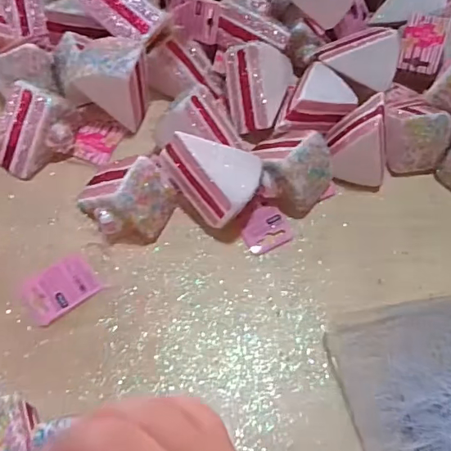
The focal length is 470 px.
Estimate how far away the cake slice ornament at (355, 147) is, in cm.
45.7
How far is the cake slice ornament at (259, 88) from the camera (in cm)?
50.4
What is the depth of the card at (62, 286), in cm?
40.7
